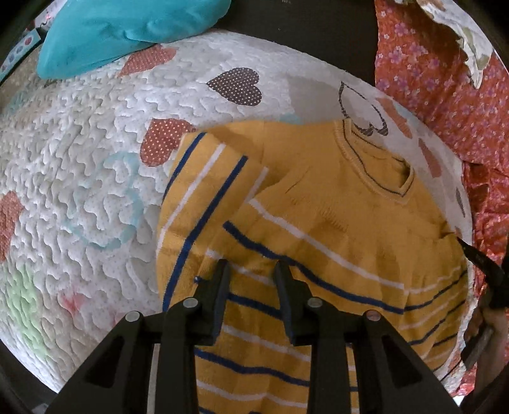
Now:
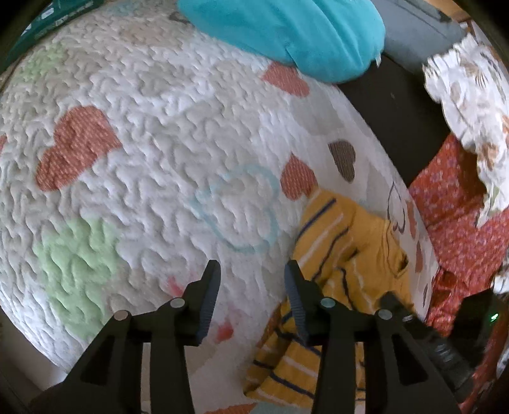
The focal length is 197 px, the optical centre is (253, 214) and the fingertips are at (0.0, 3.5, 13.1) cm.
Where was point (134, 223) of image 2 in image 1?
[37, 258]
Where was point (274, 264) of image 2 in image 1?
[148, 250]
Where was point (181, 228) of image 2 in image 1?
[61, 248]
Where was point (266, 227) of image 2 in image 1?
[128, 210]
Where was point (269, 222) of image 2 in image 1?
[131, 203]
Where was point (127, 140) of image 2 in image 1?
[26, 201]
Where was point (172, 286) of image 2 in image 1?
[64, 300]
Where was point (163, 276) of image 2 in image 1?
[58, 293]
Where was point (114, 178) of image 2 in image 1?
[24, 232]
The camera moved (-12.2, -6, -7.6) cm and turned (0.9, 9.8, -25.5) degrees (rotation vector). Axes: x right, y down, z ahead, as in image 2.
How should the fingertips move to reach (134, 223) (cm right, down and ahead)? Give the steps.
Match in image 1: (37, 258)
Lens distortion: too large to triangulate
Estimated depth ≈ 13.4 cm
Right of the camera ≈ -9.3 cm
Down from the camera ≈ 0.7 cm
Offset = (right, down, depth) - fingertips = (-9.3, 0.7, 13.4) - (0.0, 3.5, 13.1) = (-9.3, -2.8, 0.3) cm
Between the fingers? no
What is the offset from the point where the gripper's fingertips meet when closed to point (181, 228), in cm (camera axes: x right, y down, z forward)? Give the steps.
Match in image 1: (61, 248)
Lens distortion: too large to triangulate
Estimated depth ≈ 15.4 cm
Right of the camera ≈ -5.9 cm
Down from the camera ≈ 1.1 cm
Offset = (right, down, depth) - fingertips = (-5.9, 1.1, 15.4) - (0.0, 3.5, 13.1) = (-5.9, -2.4, 2.3) cm
Between the fingers? no
